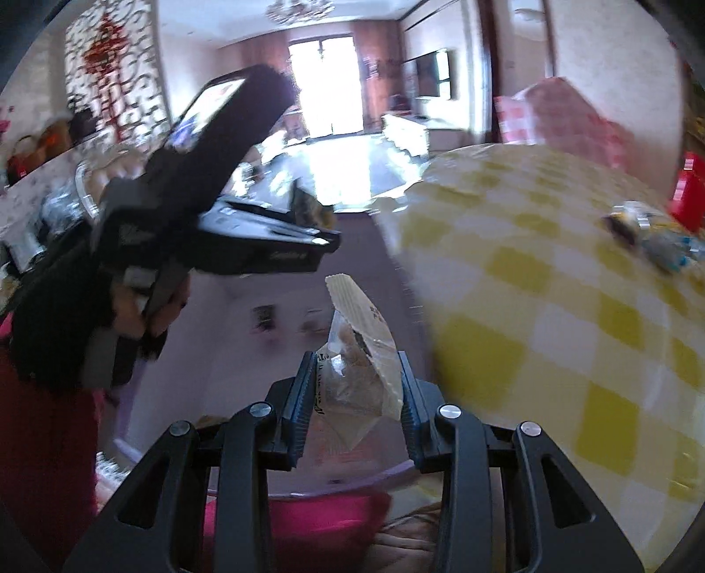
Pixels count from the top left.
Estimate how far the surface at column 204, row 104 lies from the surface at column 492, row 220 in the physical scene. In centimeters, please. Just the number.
30.8
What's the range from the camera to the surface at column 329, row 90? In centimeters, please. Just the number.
399.8
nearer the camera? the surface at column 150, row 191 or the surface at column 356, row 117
surface at column 150, row 191
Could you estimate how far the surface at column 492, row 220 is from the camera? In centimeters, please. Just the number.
28.7
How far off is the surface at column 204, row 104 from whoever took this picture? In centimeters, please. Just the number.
9.7
